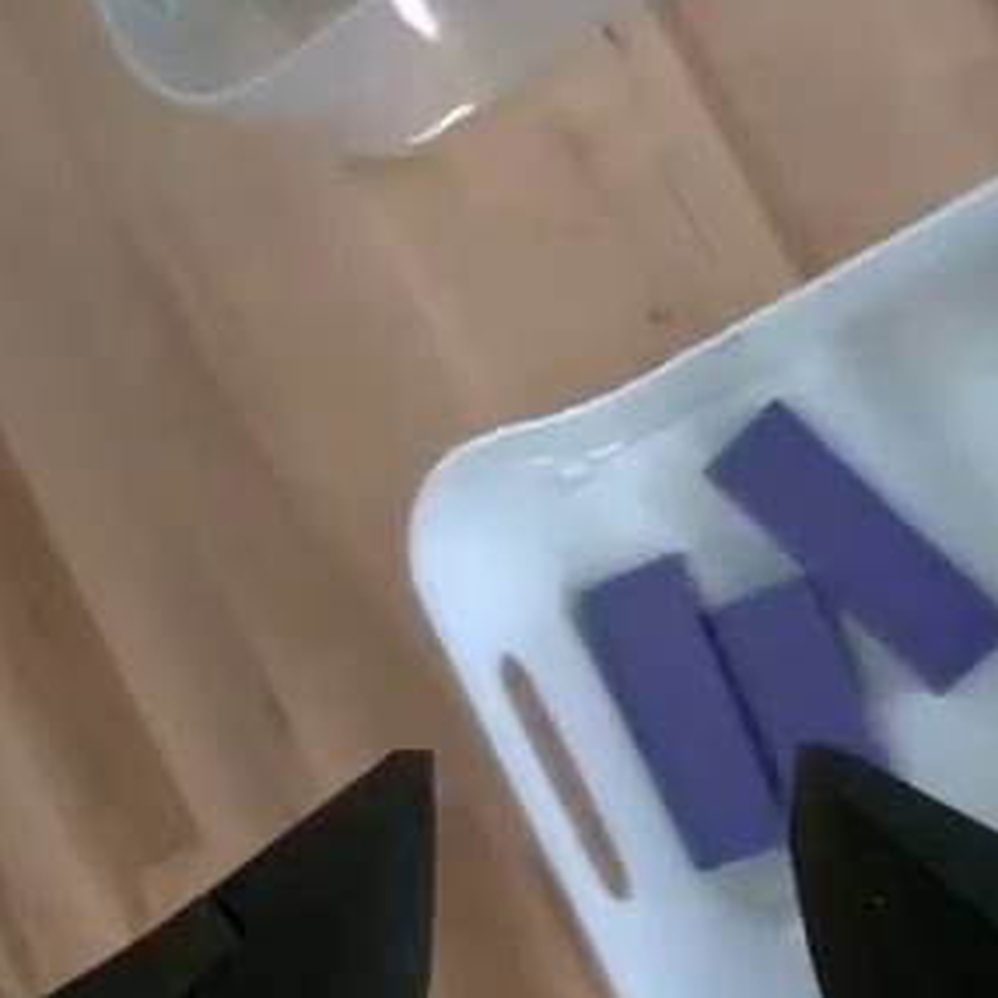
**What's the actual width across the purple block at pixel [884, 572]?**
The breadth of the purple block at pixel [884, 572] is about 2.4 cm.

**Estimate depth: the purple bar at pixel [782, 646].**
The camera sees the purple bar at pixel [782, 646] at a depth of 26.8 cm.

**What is the length of the purple block at pixel [884, 572] at its widest or tallest, whichever is longer?**
Measured end to end, the purple block at pixel [884, 572] is approximately 7.5 cm.

